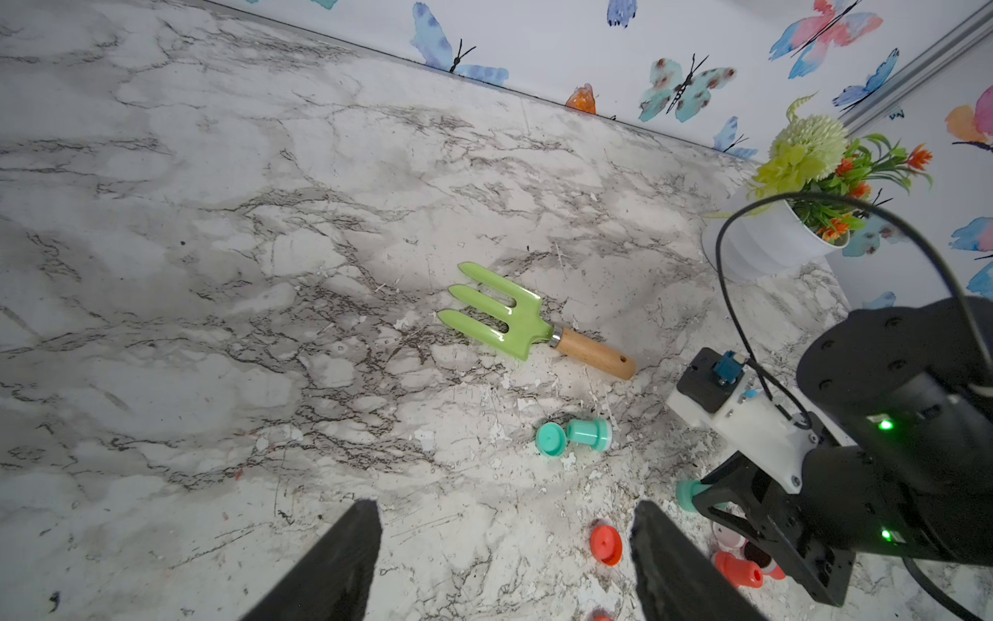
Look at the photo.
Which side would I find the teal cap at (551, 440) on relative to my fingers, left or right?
right
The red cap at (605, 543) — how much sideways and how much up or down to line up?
8.6 centimeters right and 19.7 centimeters down
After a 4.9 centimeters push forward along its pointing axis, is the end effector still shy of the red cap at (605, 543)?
yep
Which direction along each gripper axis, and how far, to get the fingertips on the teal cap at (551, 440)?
4.3 centimeters right, 13.6 centimeters down and 16.1 centimeters forward
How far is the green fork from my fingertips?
roughly 23.4 centimeters
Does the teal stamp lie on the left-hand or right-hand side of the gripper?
right
